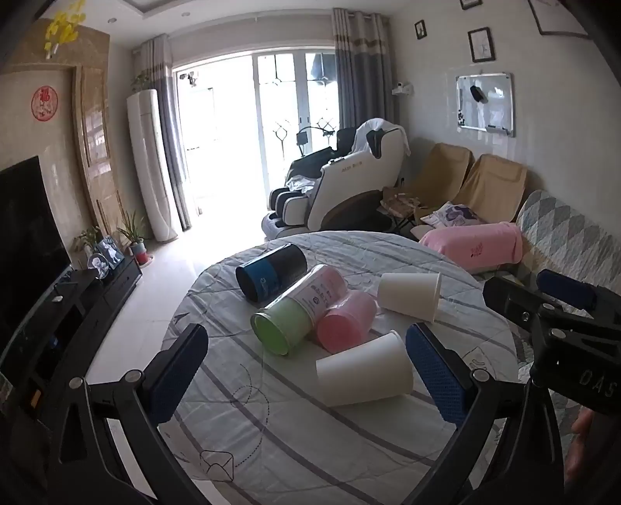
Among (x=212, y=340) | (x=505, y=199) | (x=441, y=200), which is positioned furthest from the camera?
(x=441, y=200)

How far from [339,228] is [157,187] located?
195.5 centimetres

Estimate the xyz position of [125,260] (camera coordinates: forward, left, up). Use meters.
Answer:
(1.615, 1.531, -0.039)

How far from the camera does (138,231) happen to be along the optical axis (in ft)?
7.08

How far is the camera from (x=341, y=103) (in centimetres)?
225.3

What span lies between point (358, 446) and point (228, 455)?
0.13 m

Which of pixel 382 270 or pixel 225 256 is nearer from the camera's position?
pixel 382 270

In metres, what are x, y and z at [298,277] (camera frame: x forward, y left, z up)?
(0.412, 0.011, -0.037)

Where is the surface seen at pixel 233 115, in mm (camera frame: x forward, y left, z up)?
(2548, 899, 1771)

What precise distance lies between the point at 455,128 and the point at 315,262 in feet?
6.23

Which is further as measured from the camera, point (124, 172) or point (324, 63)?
point (324, 63)

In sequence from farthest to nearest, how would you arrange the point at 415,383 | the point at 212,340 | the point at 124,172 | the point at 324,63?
the point at 324,63 > the point at 124,172 > the point at 212,340 > the point at 415,383

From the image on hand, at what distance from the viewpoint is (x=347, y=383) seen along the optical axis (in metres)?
0.20

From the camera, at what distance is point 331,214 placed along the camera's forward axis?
73.90 inches

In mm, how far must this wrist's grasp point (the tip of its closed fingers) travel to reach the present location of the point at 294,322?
148

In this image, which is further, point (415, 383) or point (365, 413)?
point (415, 383)

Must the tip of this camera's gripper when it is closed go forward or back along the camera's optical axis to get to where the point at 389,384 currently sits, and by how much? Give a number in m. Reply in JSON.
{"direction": "forward", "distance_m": 0.060}

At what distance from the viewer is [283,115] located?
8.268ft

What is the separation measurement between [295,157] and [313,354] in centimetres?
281.4

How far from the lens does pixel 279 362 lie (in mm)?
277

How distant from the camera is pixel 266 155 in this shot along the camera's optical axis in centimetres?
272.3

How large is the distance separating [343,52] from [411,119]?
108.1 centimetres

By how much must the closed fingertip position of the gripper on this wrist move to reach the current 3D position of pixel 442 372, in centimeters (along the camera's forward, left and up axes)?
(-5.7, -5.3, -1.0)

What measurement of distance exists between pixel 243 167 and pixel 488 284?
10.447 feet

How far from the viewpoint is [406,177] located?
2497 mm

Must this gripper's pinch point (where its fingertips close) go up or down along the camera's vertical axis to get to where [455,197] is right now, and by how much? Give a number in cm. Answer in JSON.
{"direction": "up", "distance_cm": 45.2}

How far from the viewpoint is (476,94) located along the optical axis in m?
1.04
